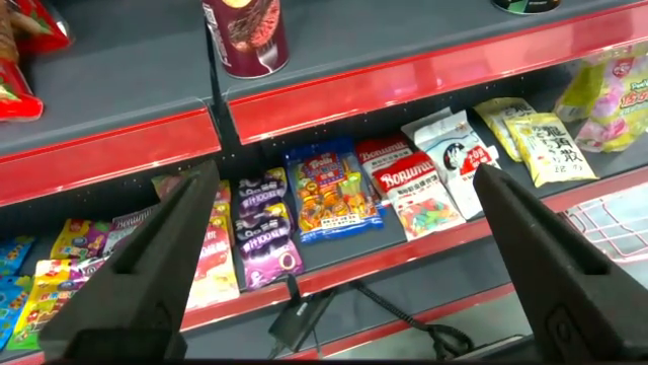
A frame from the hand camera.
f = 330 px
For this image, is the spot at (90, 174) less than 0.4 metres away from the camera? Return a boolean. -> true
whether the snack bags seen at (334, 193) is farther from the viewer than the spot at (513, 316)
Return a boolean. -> false
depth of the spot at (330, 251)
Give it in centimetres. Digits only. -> 63.4
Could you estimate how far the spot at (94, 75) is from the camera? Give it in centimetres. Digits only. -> 33.3
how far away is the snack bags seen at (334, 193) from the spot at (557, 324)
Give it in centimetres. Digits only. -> 59.8
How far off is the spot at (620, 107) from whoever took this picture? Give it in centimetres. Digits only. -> 66.5
